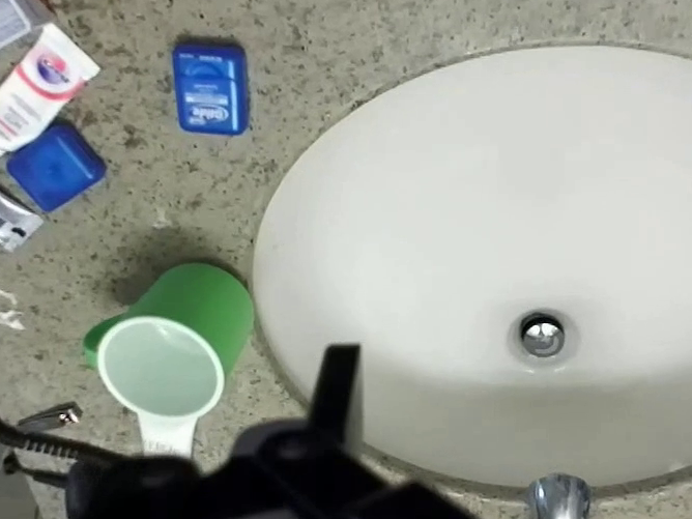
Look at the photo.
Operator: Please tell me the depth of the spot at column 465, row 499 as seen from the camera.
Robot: ~58.9 centimetres
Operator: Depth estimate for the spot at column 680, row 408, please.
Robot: ~53.4 centimetres
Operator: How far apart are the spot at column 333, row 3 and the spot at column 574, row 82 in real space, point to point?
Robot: ~14.7 centimetres
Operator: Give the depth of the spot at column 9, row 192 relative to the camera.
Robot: ~53.1 centimetres
